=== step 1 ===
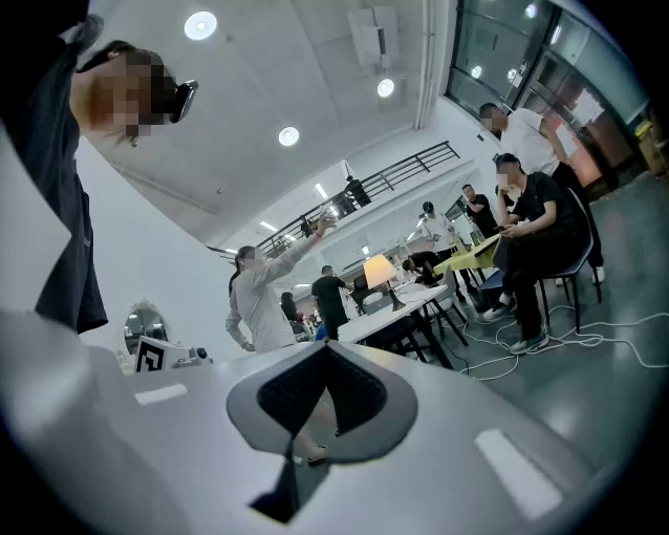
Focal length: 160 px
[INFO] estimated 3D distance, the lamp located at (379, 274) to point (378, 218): 3.31 m
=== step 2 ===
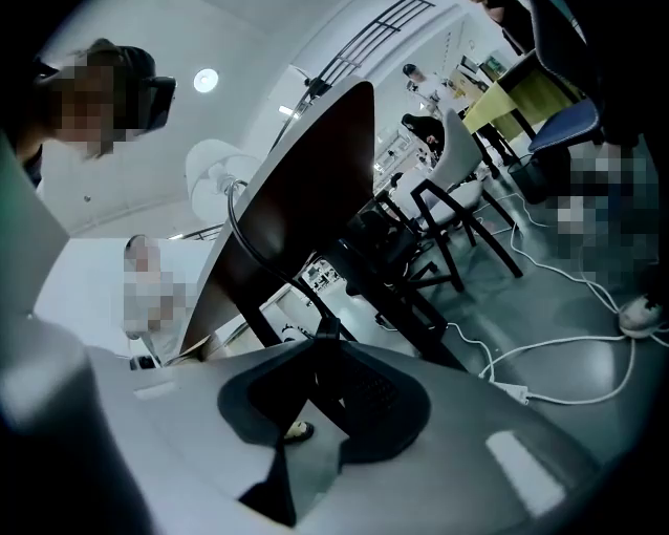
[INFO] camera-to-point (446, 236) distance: 1.42 m
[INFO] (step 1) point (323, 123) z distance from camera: 3.62 m
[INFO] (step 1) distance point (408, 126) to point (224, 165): 5.91 m
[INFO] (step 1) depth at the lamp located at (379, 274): 0.92 m
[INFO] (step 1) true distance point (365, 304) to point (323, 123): 5.06 m
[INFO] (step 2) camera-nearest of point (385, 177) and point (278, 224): Point (278, 224)
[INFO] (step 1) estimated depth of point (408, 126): 3.87 m
